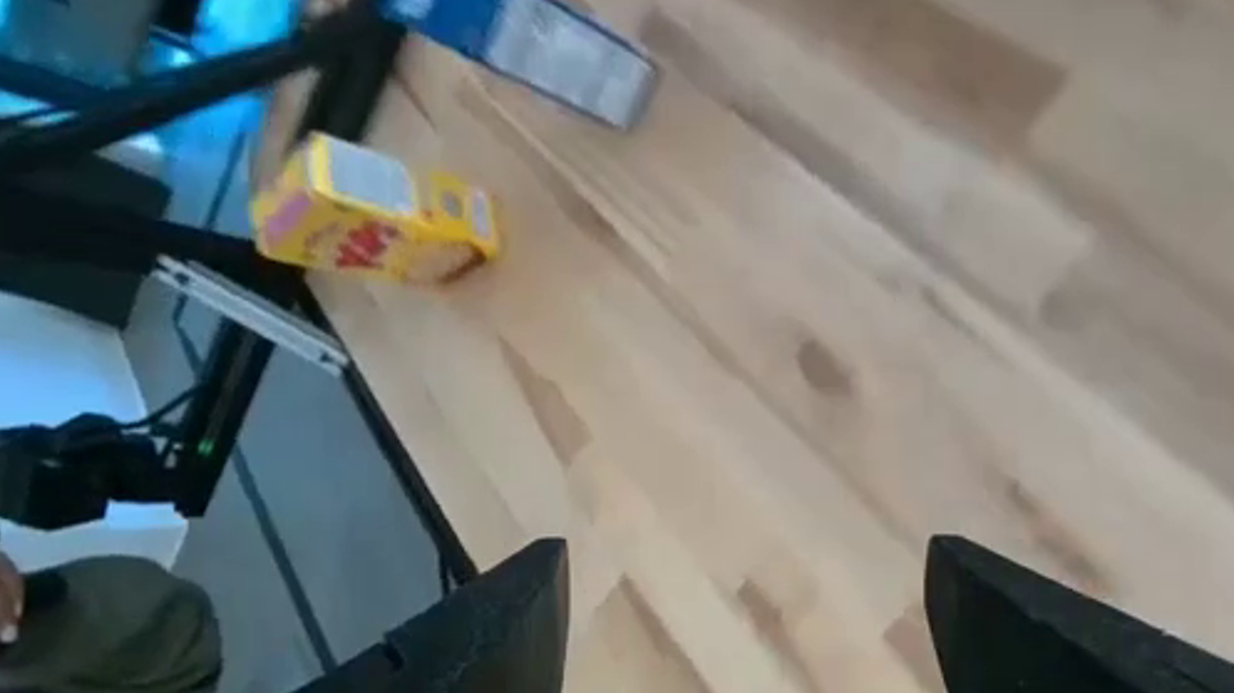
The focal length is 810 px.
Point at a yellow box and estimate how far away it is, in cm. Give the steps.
Pixel: (348, 217)
Edges: (267, 189), (497, 242)
Span in the image = √((497 - 267)² + (242 - 189)²) = 236 px
True span ≈ 13.2 cm
Distance from the camera = focal length · true span / span in the image = 810 · 13.2 / 236 = 45.3 cm
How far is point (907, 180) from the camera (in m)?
0.35
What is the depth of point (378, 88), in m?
0.62
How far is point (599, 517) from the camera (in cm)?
45.3
